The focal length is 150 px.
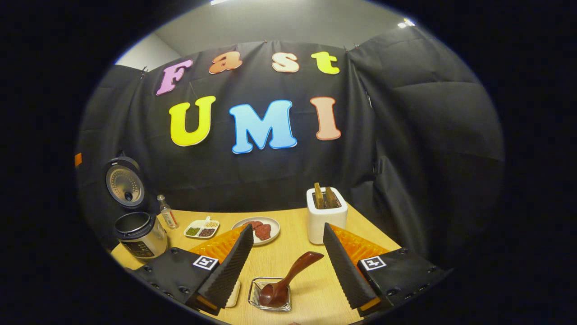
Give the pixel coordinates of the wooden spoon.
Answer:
[288,280]

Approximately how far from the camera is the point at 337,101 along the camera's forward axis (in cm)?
80.4

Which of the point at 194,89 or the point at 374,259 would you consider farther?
the point at 194,89

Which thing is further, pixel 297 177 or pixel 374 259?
pixel 297 177

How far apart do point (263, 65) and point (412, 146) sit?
3.450ft

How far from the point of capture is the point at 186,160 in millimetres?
715

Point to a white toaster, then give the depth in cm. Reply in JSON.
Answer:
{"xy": [326, 217], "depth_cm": 38.4}

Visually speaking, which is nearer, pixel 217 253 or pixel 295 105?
pixel 217 253

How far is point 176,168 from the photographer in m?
0.705

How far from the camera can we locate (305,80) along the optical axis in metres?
0.763

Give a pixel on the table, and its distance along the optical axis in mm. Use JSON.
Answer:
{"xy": [288, 262], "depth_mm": 347}

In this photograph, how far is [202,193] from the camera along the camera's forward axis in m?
0.766

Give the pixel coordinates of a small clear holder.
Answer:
(257, 294)

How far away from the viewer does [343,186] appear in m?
0.887

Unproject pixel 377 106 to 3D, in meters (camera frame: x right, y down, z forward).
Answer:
(0.557, -0.431, 0.730)

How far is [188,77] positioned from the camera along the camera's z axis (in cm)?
59.5

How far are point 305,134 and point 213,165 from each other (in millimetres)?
575

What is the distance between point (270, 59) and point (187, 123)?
0.718 m

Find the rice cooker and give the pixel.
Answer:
[140,234]

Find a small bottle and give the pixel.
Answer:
[168, 218]

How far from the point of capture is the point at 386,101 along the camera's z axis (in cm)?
64.9

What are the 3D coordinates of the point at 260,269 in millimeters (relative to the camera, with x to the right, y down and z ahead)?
(-88, 348, 314)

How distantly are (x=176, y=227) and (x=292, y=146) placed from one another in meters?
0.816
